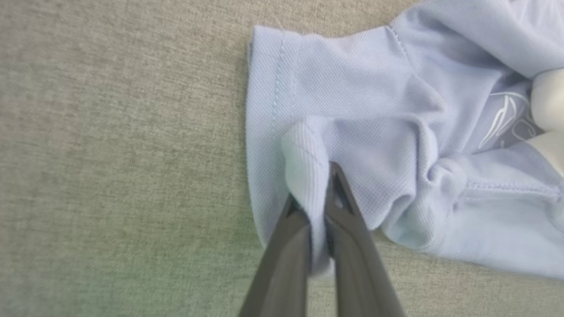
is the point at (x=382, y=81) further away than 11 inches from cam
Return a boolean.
False

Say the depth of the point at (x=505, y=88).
0.143 metres

